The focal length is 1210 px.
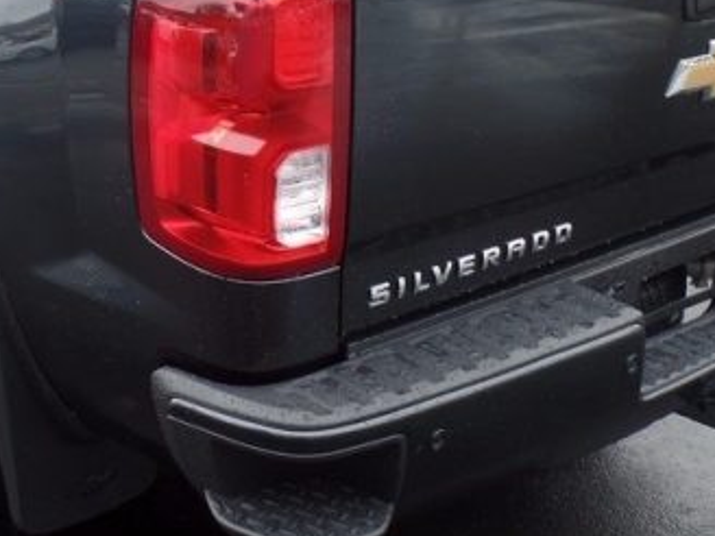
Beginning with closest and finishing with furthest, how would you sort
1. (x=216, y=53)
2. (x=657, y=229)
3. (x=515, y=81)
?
(x=216, y=53) → (x=515, y=81) → (x=657, y=229)

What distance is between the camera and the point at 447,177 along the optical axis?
6.95 feet

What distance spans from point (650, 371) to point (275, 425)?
0.89 meters

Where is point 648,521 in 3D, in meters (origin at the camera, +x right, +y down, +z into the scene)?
(0.70, 0.62, 3.25)

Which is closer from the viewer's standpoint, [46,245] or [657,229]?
[46,245]

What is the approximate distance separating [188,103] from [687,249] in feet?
4.04

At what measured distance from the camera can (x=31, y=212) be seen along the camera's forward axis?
209 centimetres

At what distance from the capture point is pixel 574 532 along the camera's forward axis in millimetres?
3189

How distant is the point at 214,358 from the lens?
2.00 metres

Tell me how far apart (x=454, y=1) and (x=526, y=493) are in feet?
5.59

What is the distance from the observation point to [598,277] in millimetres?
2468

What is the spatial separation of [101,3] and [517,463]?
106 centimetres

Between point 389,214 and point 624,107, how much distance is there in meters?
0.59

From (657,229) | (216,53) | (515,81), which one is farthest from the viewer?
(657,229)

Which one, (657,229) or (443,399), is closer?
(443,399)

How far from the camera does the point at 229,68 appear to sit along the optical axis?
182cm

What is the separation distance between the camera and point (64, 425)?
2.35 meters

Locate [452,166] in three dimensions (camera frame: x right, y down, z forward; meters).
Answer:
(0.16, -0.18, 2.11)

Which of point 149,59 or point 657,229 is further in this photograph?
point 657,229

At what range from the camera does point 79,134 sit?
1.98m

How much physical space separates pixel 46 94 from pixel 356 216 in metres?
0.56

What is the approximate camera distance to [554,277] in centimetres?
241

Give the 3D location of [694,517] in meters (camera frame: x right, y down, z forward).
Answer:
(0.82, 0.61, 3.27)
